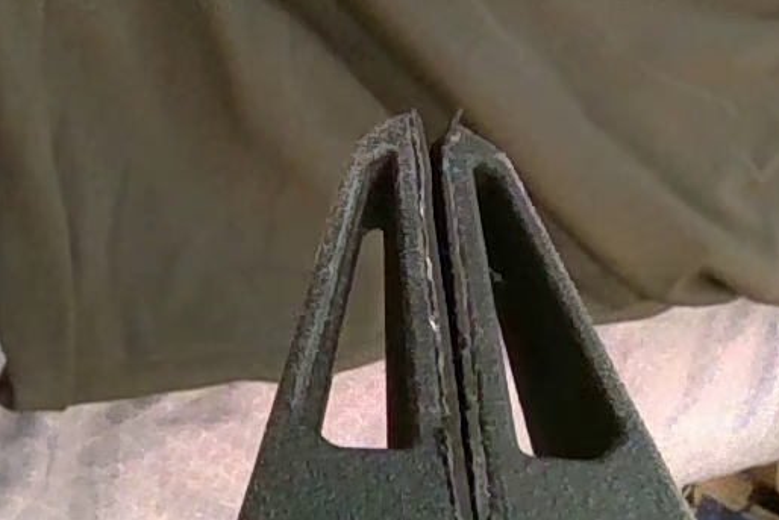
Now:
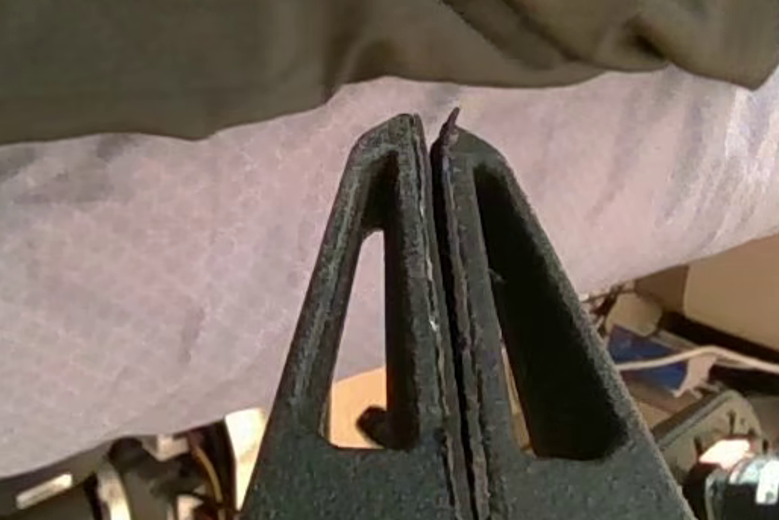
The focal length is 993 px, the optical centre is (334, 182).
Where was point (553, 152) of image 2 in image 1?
[630, 369]
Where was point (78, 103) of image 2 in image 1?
[217, 358]
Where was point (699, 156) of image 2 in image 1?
[776, 369]
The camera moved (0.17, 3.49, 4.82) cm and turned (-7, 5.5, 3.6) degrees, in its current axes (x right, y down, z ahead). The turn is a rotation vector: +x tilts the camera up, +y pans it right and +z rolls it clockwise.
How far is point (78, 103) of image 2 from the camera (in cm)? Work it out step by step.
In image 1: (217, 358)
Lens distortion: small
With the camera's turn undone = (217, 358) rotated by (7, -5.5, -3.6) degrees = (129, 247)
Parallax in y = 247 - 103 = 144 px
Pixels from centre = 247 - 182 = 65 px
Depth = (focal length · move down - pixels from centre · move ahead) / parallax = (993 · 3.49 - 65 · 4.82) / 144 = (3465.57 - 313.3) / 144 = 3152.27 / 144 = 21.9 cm
